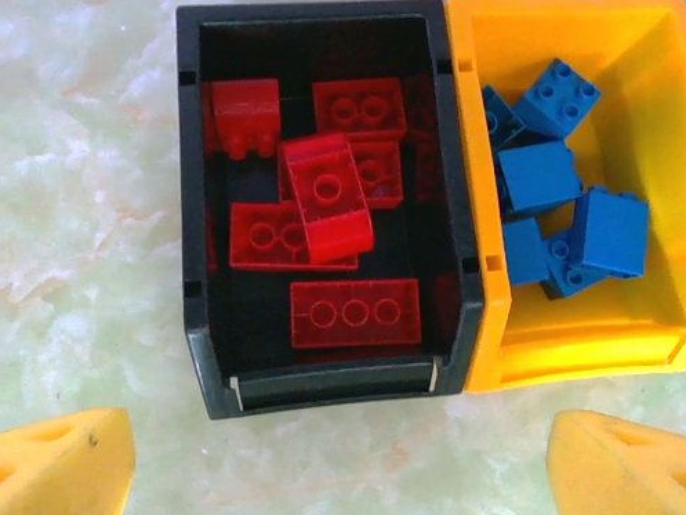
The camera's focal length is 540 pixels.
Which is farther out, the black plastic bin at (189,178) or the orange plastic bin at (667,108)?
orange plastic bin
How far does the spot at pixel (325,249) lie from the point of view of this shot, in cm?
25.4
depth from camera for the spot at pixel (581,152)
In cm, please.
31.9
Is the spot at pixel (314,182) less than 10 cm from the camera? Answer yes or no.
no
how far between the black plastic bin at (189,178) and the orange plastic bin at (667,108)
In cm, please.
22.9
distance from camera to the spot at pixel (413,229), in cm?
28.9
